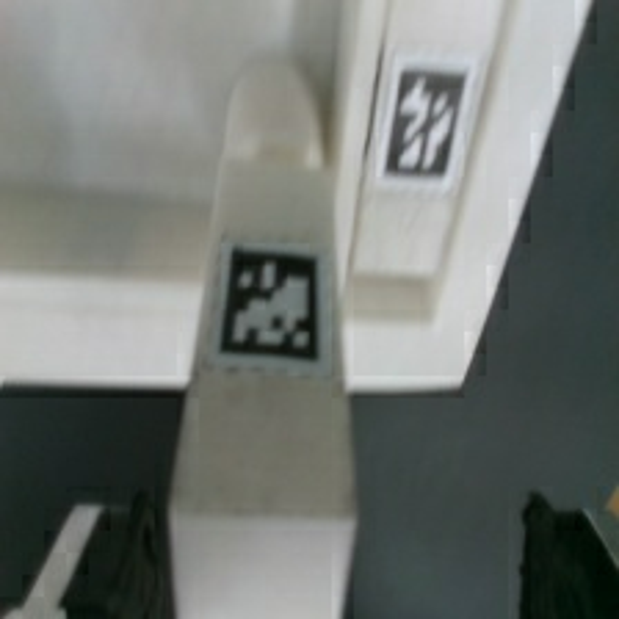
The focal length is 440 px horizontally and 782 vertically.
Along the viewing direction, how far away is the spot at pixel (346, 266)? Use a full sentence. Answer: The spot at pixel (346, 266) sits 0.146 metres from the camera.
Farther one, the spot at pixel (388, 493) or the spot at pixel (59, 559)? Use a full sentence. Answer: Of the spot at pixel (388, 493) and the spot at pixel (59, 559), the one farther from the camera is the spot at pixel (388, 493).
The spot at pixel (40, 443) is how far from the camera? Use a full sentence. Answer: The spot at pixel (40, 443) lies at roughly 0.206 metres from the camera.
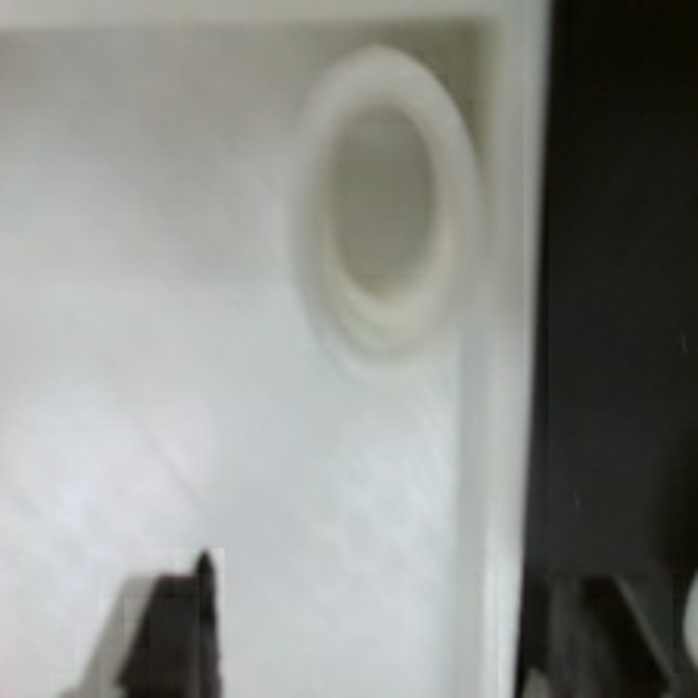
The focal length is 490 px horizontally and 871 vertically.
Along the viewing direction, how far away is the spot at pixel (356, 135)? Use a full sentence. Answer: The spot at pixel (356, 135) sits 0.109 metres from the camera.
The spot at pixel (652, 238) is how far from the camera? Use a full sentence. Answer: The spot at pixel (652, 238) lies at roughly 0.112 metres from the camera.
